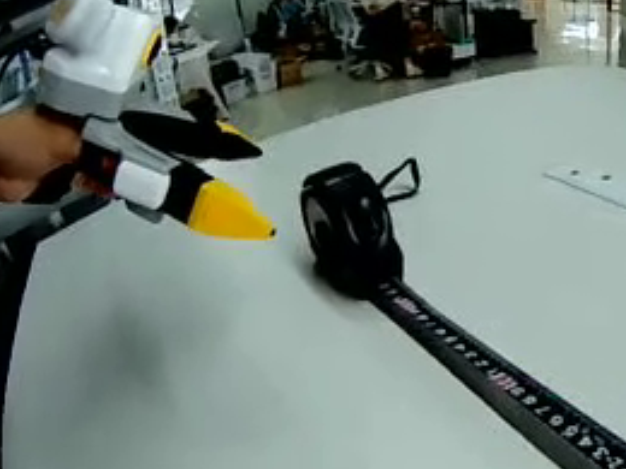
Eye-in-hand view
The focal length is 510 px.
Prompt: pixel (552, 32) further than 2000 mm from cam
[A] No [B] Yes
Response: B

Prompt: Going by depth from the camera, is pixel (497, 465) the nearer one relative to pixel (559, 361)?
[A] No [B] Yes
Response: B

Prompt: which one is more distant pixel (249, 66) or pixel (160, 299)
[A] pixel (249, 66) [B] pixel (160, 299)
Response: A

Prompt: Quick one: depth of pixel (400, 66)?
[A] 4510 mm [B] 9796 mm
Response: A

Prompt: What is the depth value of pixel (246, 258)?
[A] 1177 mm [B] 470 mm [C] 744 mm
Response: B

